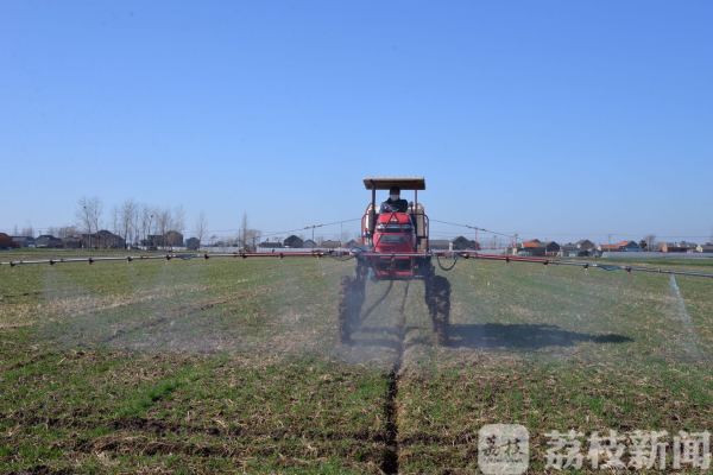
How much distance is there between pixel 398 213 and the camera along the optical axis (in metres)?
15.7

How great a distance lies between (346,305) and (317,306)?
21.5 feet

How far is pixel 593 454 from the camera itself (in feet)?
22.7

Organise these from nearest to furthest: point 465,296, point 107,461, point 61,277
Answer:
1. point 107,461
2. point 465,296
3. point 61,277

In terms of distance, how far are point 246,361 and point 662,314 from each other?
14.2 meters

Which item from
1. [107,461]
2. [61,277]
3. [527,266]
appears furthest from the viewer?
[527,266]

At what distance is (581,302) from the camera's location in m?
24.1

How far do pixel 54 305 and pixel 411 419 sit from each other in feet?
49.4

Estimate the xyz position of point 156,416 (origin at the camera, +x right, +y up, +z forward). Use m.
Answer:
(-2.42, -2.16, 8.04)

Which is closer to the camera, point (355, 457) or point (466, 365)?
point (355, 457)

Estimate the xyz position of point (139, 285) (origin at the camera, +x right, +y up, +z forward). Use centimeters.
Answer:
(-905, -201, 2777)

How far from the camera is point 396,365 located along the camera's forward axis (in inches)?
446

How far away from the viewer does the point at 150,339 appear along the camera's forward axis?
13.7 meters

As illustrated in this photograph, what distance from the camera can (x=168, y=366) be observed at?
10.9m

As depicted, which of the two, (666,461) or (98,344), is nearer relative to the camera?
(666,461)

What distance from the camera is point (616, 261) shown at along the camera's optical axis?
210 feet

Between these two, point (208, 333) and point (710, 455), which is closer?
point (710, 455)

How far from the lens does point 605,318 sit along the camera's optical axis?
18.6 metres

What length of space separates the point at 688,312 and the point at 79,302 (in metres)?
19.0

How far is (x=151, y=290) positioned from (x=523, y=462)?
21.4 m

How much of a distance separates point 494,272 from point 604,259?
33.0 metres

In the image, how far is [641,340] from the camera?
14.4 metres

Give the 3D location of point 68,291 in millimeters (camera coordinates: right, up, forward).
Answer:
(-10688, -2005, 24672)
